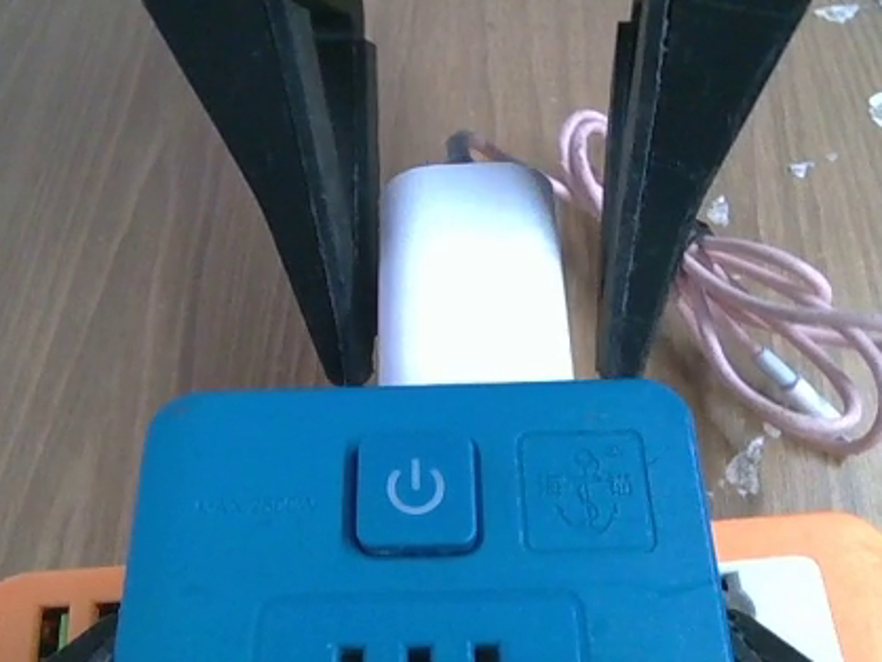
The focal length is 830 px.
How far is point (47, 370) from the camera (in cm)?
19.2
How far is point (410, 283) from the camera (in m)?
0.11
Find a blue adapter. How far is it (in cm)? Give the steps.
Location: (423, 627)
Edges: (119, 625), (726, 625)
Size in pixels = 726 - 119 = 607 px
Real size ~ 5.7 cm
Distance = focal length * real size / size in pixels = 830 * 5.7 / 607 = 7.8 cm
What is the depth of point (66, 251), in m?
0.21
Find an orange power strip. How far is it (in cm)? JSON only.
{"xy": [30, 614], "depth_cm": 13.9}
